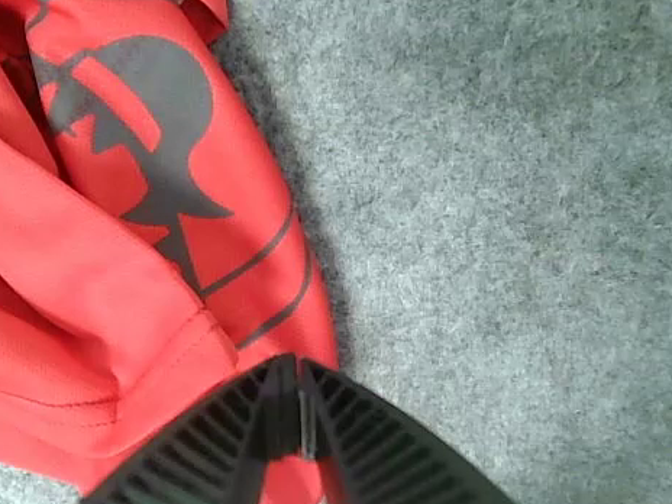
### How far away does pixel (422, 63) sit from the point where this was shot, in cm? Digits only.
21.4

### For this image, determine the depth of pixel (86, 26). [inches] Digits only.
7.1

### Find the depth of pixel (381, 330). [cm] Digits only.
23.6

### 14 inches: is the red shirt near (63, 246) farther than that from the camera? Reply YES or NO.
NO

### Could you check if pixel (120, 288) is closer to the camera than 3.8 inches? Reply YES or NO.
NO

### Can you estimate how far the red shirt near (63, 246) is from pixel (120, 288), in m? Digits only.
0.020

